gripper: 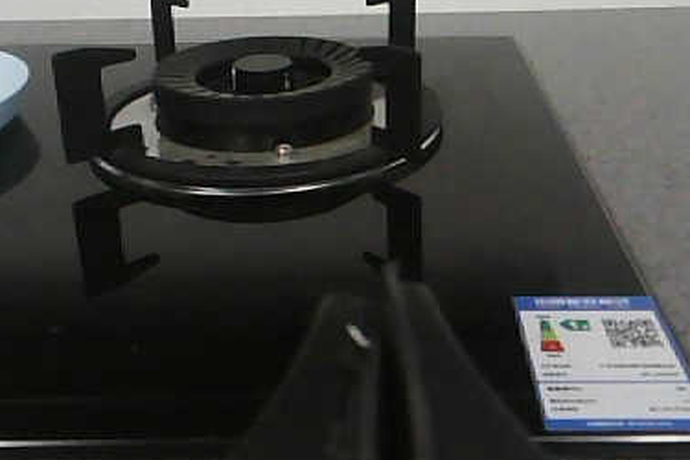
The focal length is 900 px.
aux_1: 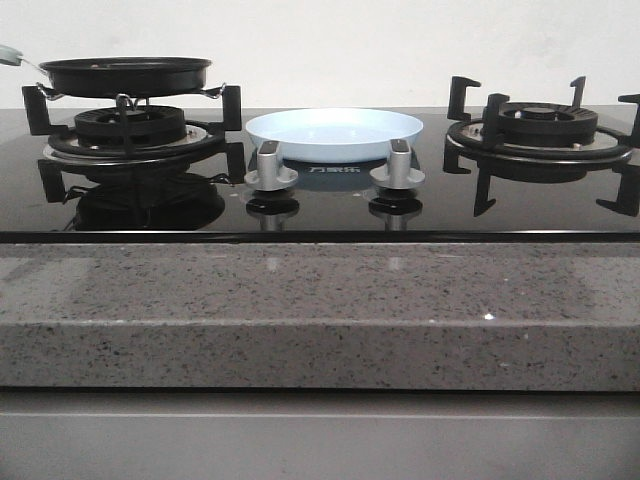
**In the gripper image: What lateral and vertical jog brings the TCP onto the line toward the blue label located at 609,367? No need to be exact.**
right 68 millimeters / down 90 millimeters

